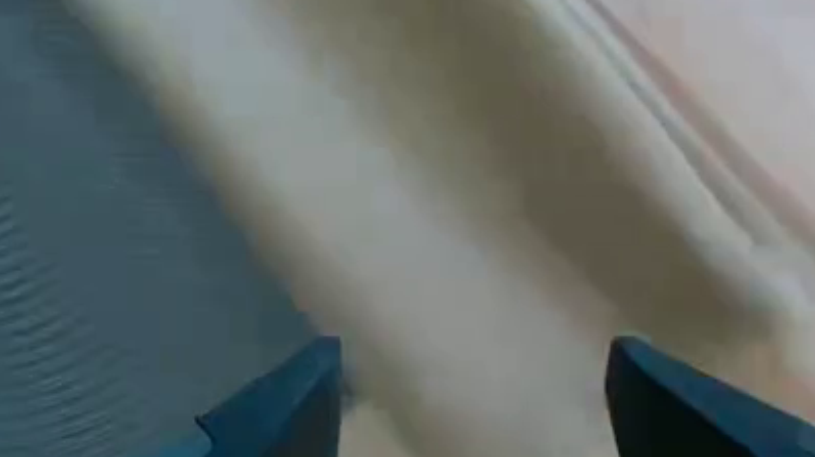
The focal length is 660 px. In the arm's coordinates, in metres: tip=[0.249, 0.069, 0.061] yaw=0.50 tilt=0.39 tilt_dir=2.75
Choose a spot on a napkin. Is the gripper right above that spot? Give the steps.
Napkin: pixel (484, 298)
Going straight down, the gripper lands at: (531, 306)
Gap right in the image ≈ -0.014 m
Gap up in the image ≈ 0.002 m
Image right, in the arm's axes = (cos(yaw), sin(yaw)) = (cos(0.50), sin(0.50)) = (0.878, 0.479)
Image up, in the arm's axes = (-sin(yaw), cos(yaw)) = (-0.479, 0.878)
Move = gap right × image right + gap up × image up = -0.014 × (0.878, 0.479) + 0.002 × (-0.479, 0.878) = (-0.013, -0.005) m
Target = tip + move = (0.249, 0.069) + (-0.013, -0.005) = (0.236, 0.064) m
Length of the move = √((-0.013)² + (-0.005)²) = 0.014 m
Lined up (within 0.02 m)? 0.014 < 0.02, so yes
